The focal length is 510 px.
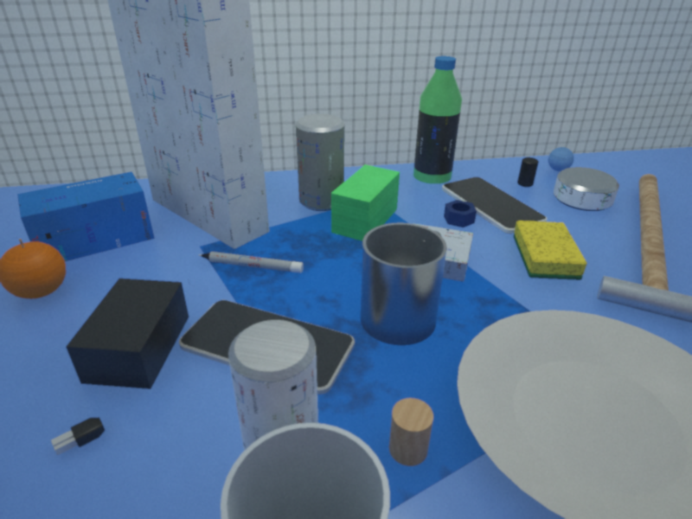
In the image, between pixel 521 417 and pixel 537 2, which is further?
pixel 537 2

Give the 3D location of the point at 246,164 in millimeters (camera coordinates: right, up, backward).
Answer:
(-118, 112, -603)

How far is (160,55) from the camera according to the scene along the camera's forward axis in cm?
57.2

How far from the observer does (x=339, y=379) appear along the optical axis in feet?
1.521

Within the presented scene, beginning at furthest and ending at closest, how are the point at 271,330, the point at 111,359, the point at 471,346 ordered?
the point at 471,346 → the point at 111,359 → the point at 271,330

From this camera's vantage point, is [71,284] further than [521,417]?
Yes

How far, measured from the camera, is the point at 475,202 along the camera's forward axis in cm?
73.7

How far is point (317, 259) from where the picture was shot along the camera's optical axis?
0.625 metres

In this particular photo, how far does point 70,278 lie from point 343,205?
1.095ft

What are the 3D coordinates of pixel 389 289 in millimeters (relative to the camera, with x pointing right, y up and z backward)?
(40, -27, -466)

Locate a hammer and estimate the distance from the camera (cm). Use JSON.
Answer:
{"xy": [651, 265], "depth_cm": 57.9}

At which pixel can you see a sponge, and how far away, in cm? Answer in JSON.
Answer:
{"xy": [548, 251], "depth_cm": 60.0}

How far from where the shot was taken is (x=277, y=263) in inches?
23.52

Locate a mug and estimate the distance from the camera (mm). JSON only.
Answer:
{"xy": [401, 289], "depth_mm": 462}

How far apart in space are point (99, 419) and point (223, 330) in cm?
13.4

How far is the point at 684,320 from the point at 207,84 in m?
0.558

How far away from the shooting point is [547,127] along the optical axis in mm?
1148

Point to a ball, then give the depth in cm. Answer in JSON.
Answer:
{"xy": [560, 158], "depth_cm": 82.5}

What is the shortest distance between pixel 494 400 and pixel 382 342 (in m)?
0.121

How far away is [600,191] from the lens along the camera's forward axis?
0.716m

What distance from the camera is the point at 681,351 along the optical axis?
1.519ft
